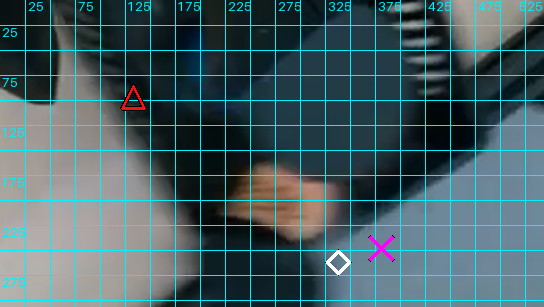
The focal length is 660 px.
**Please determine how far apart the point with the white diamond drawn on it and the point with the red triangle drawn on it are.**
roughly 107.6 centimeters

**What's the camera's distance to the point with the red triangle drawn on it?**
roughly 20.5 centimeters

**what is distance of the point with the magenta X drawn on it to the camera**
roughly 127.0 centimeters

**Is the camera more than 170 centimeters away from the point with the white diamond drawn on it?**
no

